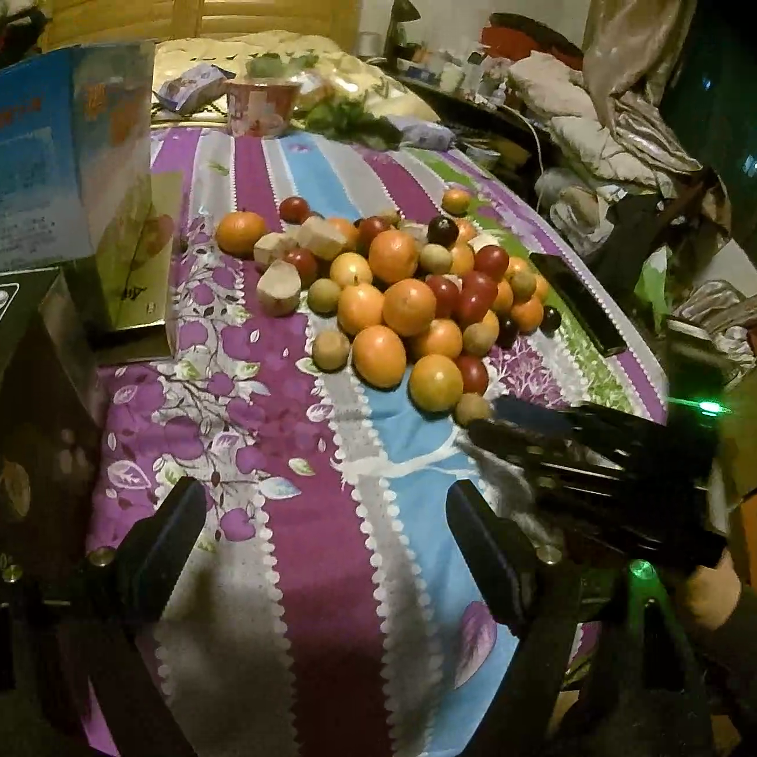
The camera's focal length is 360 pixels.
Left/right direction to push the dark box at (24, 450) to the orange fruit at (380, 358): right.
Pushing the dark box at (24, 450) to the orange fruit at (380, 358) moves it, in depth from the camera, farther
